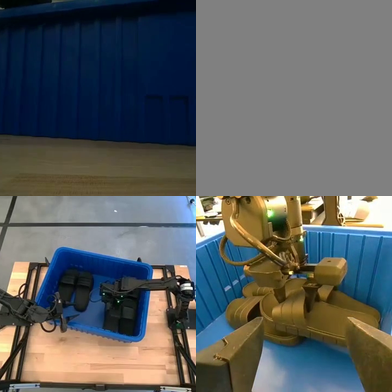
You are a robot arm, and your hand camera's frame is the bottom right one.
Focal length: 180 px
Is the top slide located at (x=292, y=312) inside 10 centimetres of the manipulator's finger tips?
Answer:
No
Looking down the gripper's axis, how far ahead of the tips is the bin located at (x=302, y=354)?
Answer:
Roughly 19.2 centimetres.
